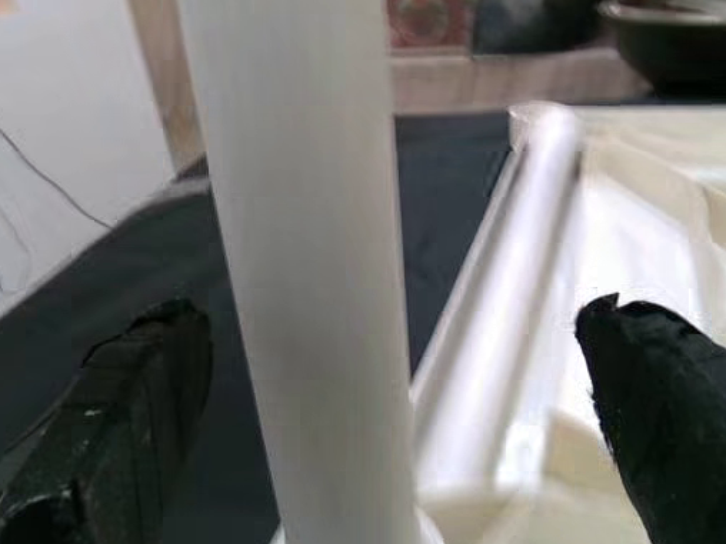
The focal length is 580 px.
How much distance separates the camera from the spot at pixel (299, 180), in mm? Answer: approximately 88 millimetres
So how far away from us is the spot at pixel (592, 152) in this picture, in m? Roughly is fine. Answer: approximately 0.40 metres
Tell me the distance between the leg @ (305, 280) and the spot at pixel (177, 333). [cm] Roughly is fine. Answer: approximately 2 centimetres
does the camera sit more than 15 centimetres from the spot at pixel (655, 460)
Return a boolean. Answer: false
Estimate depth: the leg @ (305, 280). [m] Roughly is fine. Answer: approximately 0.09 metres
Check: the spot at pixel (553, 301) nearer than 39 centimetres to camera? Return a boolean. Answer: true
